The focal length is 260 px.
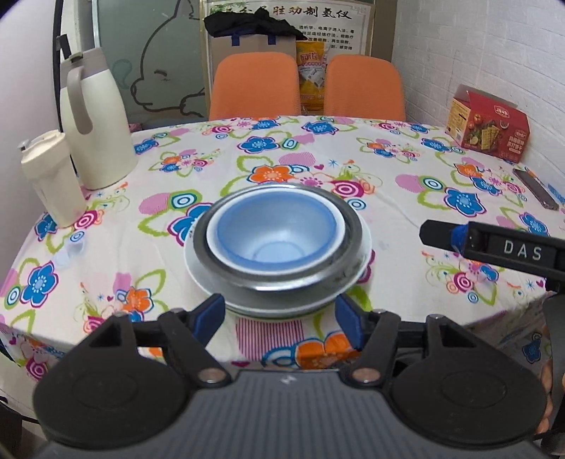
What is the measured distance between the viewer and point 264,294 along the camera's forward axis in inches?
7.10

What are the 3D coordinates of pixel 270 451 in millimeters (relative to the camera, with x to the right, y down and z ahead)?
(-4, 41, 37)

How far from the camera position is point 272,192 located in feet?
0.860

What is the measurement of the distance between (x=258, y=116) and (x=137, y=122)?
104.4cm

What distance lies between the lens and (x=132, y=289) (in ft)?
0.805

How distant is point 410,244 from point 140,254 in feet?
1.102

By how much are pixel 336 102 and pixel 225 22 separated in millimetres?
717

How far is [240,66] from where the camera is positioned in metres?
0.903

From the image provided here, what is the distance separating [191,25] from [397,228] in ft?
5.174

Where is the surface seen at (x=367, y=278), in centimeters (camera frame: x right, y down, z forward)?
(8.1, 4.6, 27.0)

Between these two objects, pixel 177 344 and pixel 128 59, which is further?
pixel 128 59

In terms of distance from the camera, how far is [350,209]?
24.2 centimetres

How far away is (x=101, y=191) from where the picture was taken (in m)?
0.392

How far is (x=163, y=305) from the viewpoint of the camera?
0.237 metres

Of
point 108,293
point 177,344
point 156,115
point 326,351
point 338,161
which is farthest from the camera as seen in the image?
point 156,115

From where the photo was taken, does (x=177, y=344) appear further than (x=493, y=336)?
No

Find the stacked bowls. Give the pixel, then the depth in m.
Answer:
[275, 243], 0.270 m

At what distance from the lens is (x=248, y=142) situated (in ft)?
1.682
